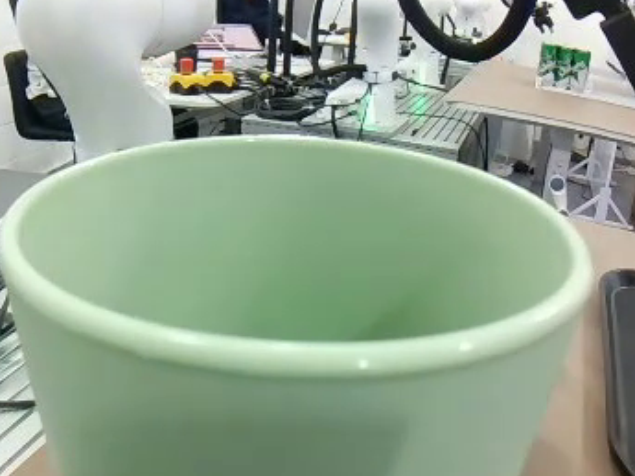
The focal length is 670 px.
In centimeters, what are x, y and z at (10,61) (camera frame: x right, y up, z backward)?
(-117.4, 71.2, -234.3)

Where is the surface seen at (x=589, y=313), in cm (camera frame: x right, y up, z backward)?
(23.8, -6.1, -54.7)

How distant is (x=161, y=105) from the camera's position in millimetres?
685

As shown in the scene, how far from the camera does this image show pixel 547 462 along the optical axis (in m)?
0.36

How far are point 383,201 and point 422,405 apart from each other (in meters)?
0.07

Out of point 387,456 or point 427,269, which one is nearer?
point 387,456

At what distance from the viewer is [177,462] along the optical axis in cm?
6.5

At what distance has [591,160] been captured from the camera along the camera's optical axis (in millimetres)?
3603

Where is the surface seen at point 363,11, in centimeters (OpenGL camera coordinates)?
(12.0, 57.9, -163.7)

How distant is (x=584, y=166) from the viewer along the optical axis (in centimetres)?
370.7

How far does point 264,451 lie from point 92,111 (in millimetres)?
643

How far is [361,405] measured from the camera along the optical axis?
6.1 cm

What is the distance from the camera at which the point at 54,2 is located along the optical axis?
56.3 cm

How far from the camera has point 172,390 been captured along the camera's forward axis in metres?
0.06

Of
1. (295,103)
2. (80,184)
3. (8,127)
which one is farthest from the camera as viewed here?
(8,127)

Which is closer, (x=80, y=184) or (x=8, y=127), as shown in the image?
(x=80, y=184)

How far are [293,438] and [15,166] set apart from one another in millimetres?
3455

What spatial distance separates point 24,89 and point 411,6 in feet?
7.00

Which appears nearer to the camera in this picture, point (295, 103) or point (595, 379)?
point (595, 379)

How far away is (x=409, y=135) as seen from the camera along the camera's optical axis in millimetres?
1739

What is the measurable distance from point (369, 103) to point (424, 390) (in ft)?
5.55

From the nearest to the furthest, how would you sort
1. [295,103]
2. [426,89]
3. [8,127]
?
[295,103], [426,89], [8,127]
